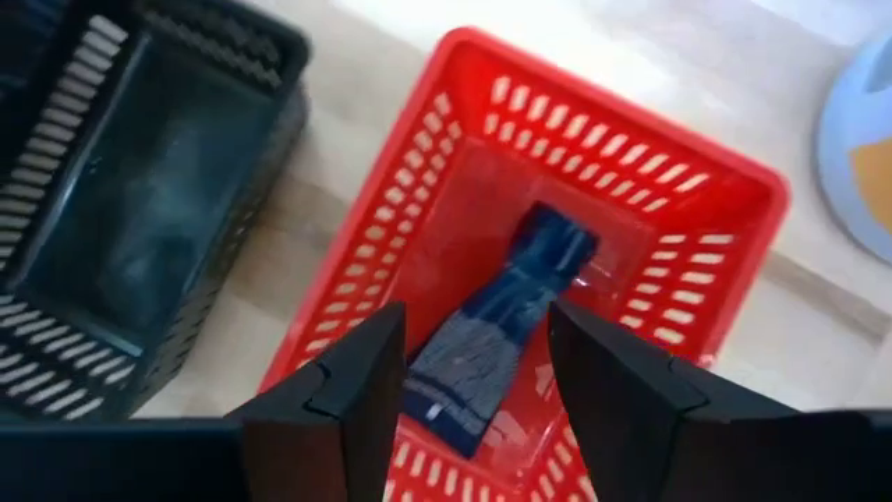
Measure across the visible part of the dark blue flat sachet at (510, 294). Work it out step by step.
Real span ≈ 9.5 cm
Opposite edges: (430, 430), (559, 213)
Span in the image = √((559 − 430)² + (430 − 213)²) = 252 px
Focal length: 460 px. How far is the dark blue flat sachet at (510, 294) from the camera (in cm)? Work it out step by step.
Distance = focal length × real span / span in the image = 460 × 9.5 / 252 = 17.3 cm
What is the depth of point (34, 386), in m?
0.157
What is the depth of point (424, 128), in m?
0.146
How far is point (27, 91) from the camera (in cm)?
17.4
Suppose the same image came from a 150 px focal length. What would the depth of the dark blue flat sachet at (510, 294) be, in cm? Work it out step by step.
Distance = focal length × real span / span in the image = 150 × 9.5 / 252 = 5.7 cm
